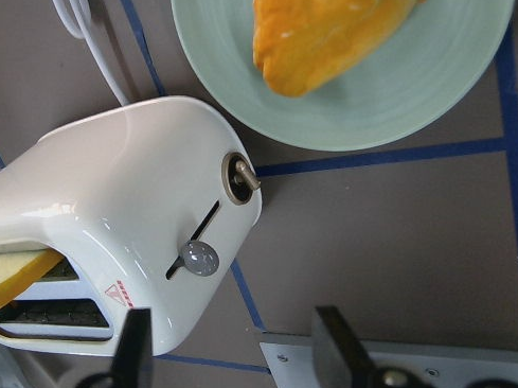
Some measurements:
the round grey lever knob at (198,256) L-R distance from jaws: Left 11 millimetres
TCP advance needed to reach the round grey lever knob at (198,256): 126 millimetres
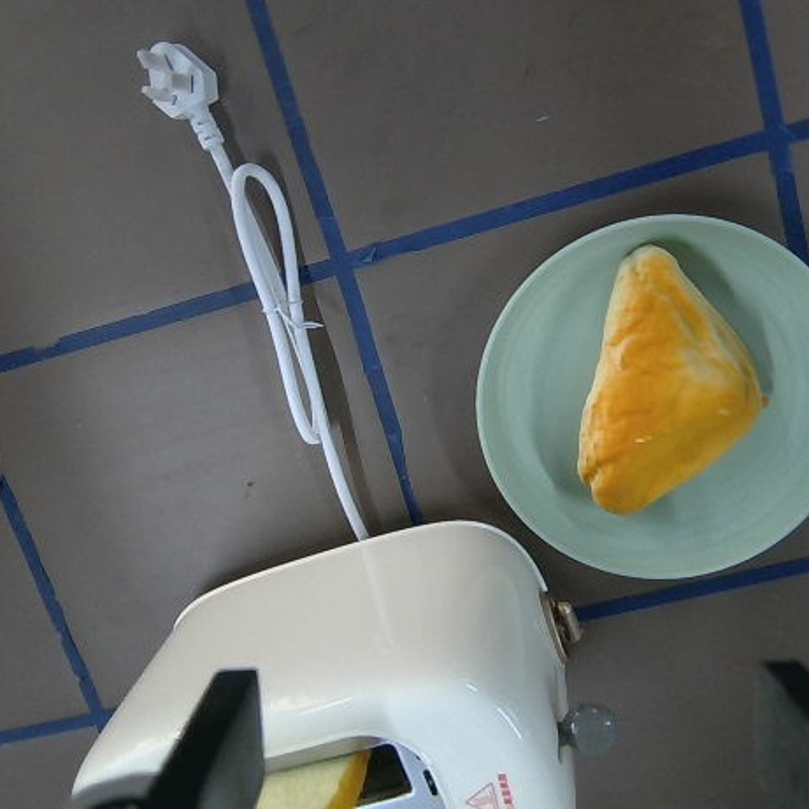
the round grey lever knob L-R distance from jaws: Right 51 millimetres
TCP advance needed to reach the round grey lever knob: 187 millimetres
